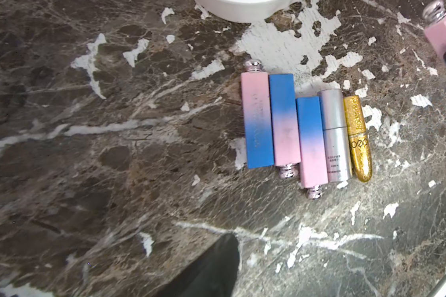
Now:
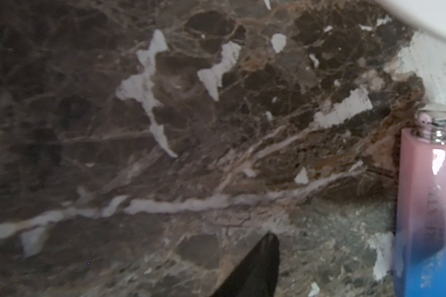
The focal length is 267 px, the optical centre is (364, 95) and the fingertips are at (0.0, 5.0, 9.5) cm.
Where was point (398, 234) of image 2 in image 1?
[246, 133]
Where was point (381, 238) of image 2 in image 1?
[237, 141]
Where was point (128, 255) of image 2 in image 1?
[62, 165]
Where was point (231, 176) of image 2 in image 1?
[140, 108]
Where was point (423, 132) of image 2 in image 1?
[248, 70]
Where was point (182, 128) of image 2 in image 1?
[111, 82]
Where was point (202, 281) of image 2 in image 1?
[116, 180]
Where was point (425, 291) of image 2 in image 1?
[258, 148]
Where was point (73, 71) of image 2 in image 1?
[45, 54]
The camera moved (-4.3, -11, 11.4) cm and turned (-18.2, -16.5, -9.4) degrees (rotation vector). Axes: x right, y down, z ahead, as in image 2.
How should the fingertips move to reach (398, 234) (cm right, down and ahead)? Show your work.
Match in image 1: (246, 133)
Lens distortion: small
Corrected for the turn = (246, 133) rotated by (18.2, 16.5, 9.4) degrees = (331, 35)
Disparity in y = 35 - 234 = -199 px
Pixels from centre = 35 - 95 = -60 px
Depth = (focal length × move down - pixels from centre × move ahead) / disparity = (267 × (-11) - (-60) × 11.4) / (-199) = (-2937 - (-684)) / (-199) = -2253 / (-199) = 11.3 cm
Right of the camera ≈ 1.5 cm
Down from the camera ≈ 5.6 cm
Offset = (right, down, depth) - fingertips = (1.5, 5.6, 11.3) - (0.0, 5.0, 9.5) = (1.5, 0.6, 1.8) cm
Between the fingers? maybe
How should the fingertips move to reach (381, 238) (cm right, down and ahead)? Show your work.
Match in image 1: (237, 141)
Lens distortion: small
Corrected for the turn = (237, 141) rotated by (18.2, 16.5, 9.4) degrees = (323, 41)
Disparity in y = 41 - 238 = -197 px
Pixels from centre = 41 - 95 = -54 px
Depth = (focal length × move down - pixels from centre × move ahead) / disparity = (267 × (-11) - (-54) × 11.4) / (-197) = (-2937 - (-615.6)) / (-197) = -2321.4 / (-197) = 11.8 cm
Right of the camera ≈ 0.7 cm
Down from the camera ≈ 5.9 cm
Offset = (right, down, depth) - fingertips = (0.7, 5.9, 11.8) - (0.0, 5.0, 9.5) = (0.7, 0.9, 2.3) cm
Between the fingers? no
